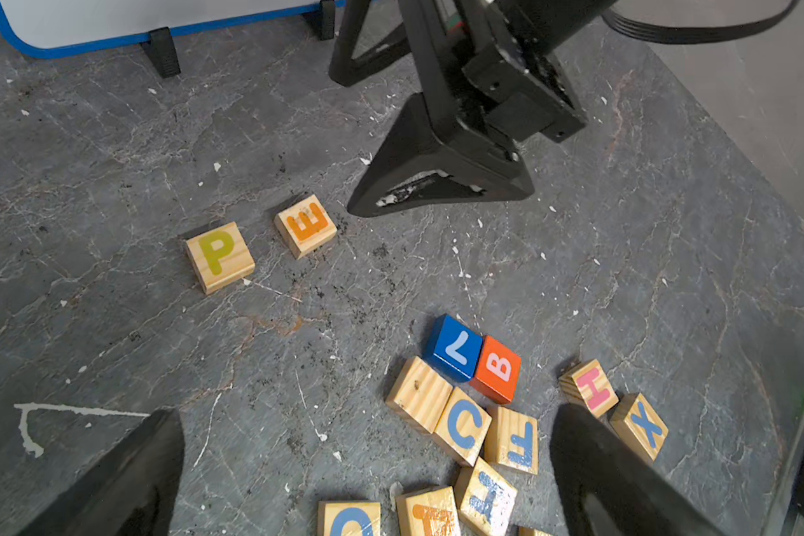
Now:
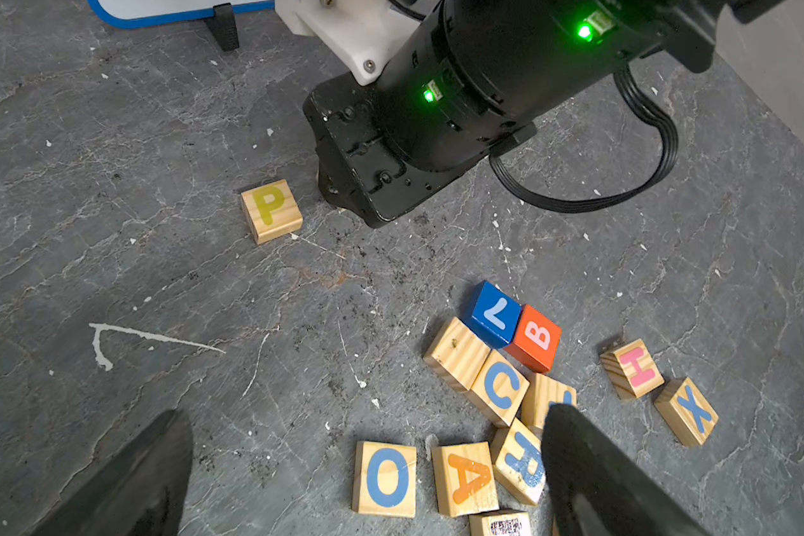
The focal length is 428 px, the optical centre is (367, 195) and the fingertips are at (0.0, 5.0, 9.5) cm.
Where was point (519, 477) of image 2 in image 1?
[484, 519]
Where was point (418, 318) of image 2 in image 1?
[379, 359]
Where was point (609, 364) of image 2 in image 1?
[567, 387]
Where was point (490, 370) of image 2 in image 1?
[452, 409]
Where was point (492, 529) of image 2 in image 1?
out of view
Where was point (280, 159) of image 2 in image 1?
[229, 196]
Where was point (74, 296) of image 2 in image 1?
out of view
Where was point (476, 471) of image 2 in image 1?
[441, 519]
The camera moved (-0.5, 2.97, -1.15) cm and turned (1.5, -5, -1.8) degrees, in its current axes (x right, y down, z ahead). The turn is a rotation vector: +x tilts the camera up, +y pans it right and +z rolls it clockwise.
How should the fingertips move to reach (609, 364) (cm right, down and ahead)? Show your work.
Match in image 1: (567, 387)
Lens distortion: small
Without the rotation = (567, 387) rotated by (-1.5, 5, 1.8) degrees = (611, 417)
Disparity in y = 417 - 364 = 53 px
Pixels from centre = 417 - 195 = 222 px
Depth = (focal length * move down - pixels from centre * move ahead) / disparity = (428 * 2.97 - 222 * (-1.15)) / 53 = (1271.16 - (-255.3)) / 53 = 1526.46 / 53 = 28.8 cm
Right of the camera ≈ 16.4 cm
Down from the camera ≈ 10.7 cm
Offset = (right, down, depth) - fingertips = (16.4, 10.7, 28.8) - (0.0, 5.0, 9.5) = (16.4, 5.7, 19.3) cm
Between the fingers? no
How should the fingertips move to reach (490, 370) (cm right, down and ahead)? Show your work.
Match in image 1: (452, 409)
Lens distortion: small
Without the rotation = (452, 409) rotated by (-1.5, 5, 1.8) degrees = (486, 431)
Disparity in y = 431 - 370 = 61 px
Pixels from centre = 431 - 195 = 236 px
Depth = (focal length * move down - pixels from centre * move ahead) / disparity = (428 * 2.97 - 236 * (-1.15)) / 61 = (1271.16 - (-271.4)) / 61 = 1542.56 / 61 = 25.3 cm
Right of the camera ≈ 7.2 cm
Down from the camera ≈ 9.7 cm
Offset = (right, down, depth) - fingertips = (7.2, 9.7, 25.3) - (0.0, 5.0, 9.5) = (7.2, 4.7, 15.8) cm
Between the fingers? no
